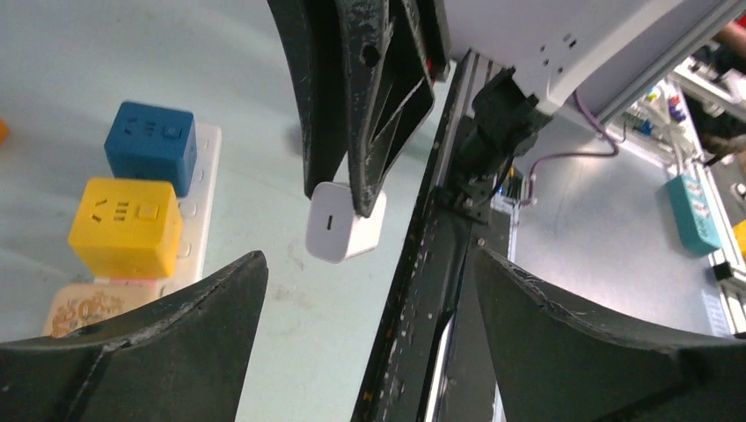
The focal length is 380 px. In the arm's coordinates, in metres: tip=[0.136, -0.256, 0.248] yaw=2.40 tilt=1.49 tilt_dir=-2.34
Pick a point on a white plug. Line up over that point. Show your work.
White plug: at (343, 235)
Spot straight below the gripper: (287, 376)
Error right in the image ≈ -0.001 m
Error up in the image ≈ 0.033 m
Image right, in the arm's axes = (cos(yaw), sin(yaw)) = (cos(2.40), sin(2.40)) = (-0.737, 0.675)
Image up, in the arm's axes = (-sin(yaw), cos(yaw)) = (-0.675, -0.737)
Move = error right × image right + error up × image up = -0.001 × (-0.737, 0.675) + 0.033 × (-0.675, -0.737) = (-0.022, -0.025) m
Target = tip + move = (0.136, -0.256) + (-0.022, -0.025) = (0.114, -0.281) m
Distance to move = √((-0.022)² + (-0.025)²) = 0.033 m
Already lined up (within 0.02 m)? 0.033 ≥ 0.02, so no
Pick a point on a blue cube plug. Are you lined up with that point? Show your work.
Blue cube plug: at (151, 140)
Spot straight below the gripper: (287, 376)
Error right in the image ≈ -0.148 m
Error up in the image ≈ 0.160 m
Image right, in the arm's axes = (cos(yaw), sin(yaw)) = (cos(2.40), sin(2.40)) = (-0.737, 0.675)
Image up, in the arm's axes = (-sin(yaw), cos(yaw)) = (-0.675, -0.737)
Move = error right × image right + error up × image up = -0.148 × (-0.737, 0.675) + 0.160 × (-0.675, -0.737) = (0.001, -0.218) m
Target = tip + move = (0.136, -0.256) + (0.001, -0.218) = (0.137, -0.474) m
Distance to move = √(0.001² + (-0.218)²) = 0.218 m
Lined up (within 0.02 m)? 0.218 ≥ 0.02, so no
